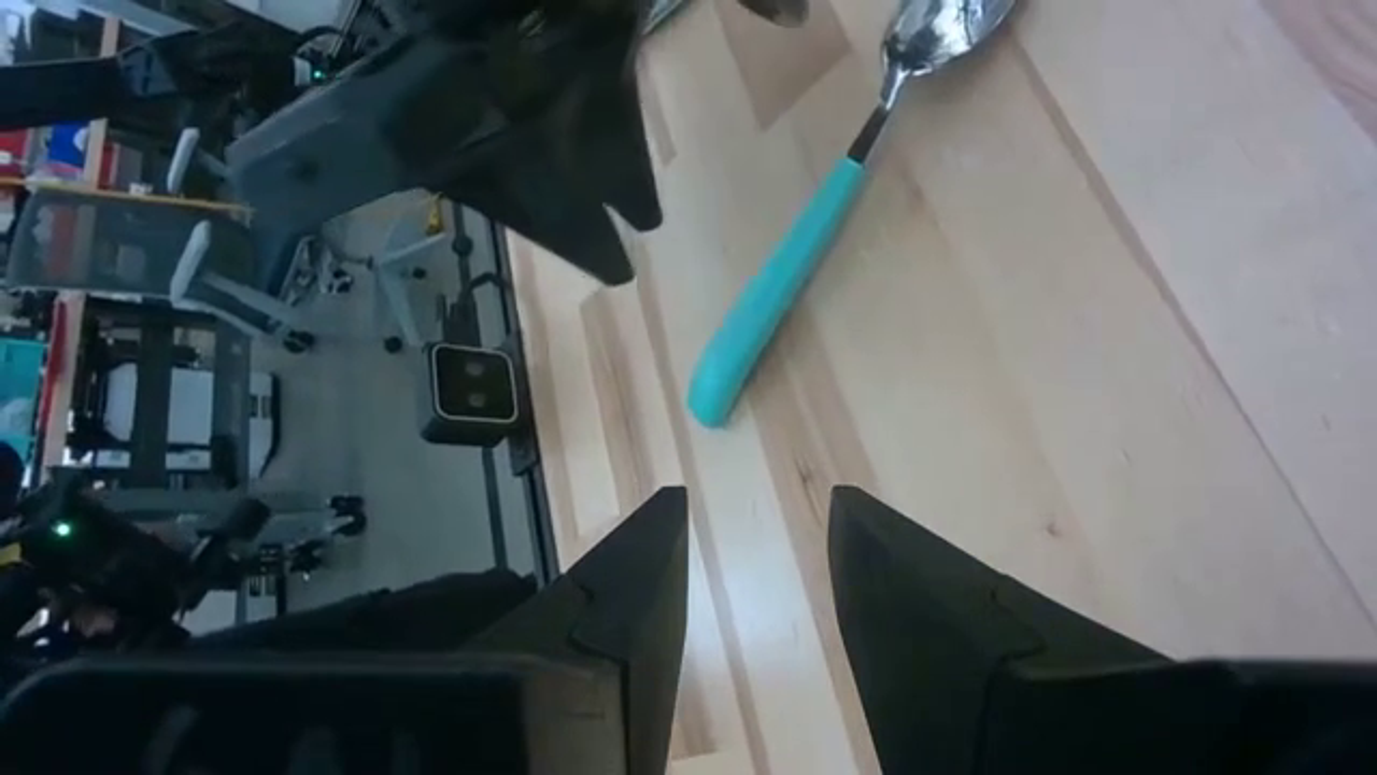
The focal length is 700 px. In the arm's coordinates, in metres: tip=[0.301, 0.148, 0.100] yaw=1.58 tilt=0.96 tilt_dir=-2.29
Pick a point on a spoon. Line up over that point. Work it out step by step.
Spoon: at (915, 52)
Spot straight below the gripper: (1037, 524)
Offset right in the image ≈ -0.017 m
Offset up in the image ≈ 0.146 m
Image right, in the arm's axes = (cos(yaw), sin(yaw)) = (cos(1.58), sin(1.58)) = (-0.009, 1.000)
Image up, in the arm's axes = (-sin(yaw), cos(yaw)) = (-1.000, -0.009)
Move = offset right × image right + offset up × image up = -0.017 × (-0.009, 1.000) + 0.146 × (-1.000, -0.009) = (-0.146, -0.018) m
Goal = tip + move = (0.301, 0.148) + (-0.146, -0.018) = (0.155, 0.130) m
Distance to move = √((-0.146)² + (-0.018)²) = 0.147 m
Lined up before moving (within 0.02 m)? 0.147 ≥ 0.02, so no
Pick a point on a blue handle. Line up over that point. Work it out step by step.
Blue handle: at (762, 304)
Spot straight below the gripper: (1037, 524)
Offset right in the image ≈ -0.080 m
Offset up in the image ≈ 0.078 m
Image right, in the arm's axes = (cos(yaw), sin(yaw)) = (cos(1.58), sin(1.58)) = (-0.009, 1.000)
Image up, in the arm's axes = (-sin(yaw), cos(yaw)) = (-1.000, -0.009)
Move = offset right × image right + offset up × image up = -0.080 × (-0.009, 1.000) + 0.078 × (-1.000, -0.009) = (-0.077, -0.081) m
Goal = tip + move = (0.301, 0.148) + (-0.077, -0.081) = (0.224, 0.067) m
Distance to move = √((-0.077)² + (-0.081)²) = 0.112 m
Lined up before moving (within 0.02 m)? 0.112 ≥ 0.02, so no
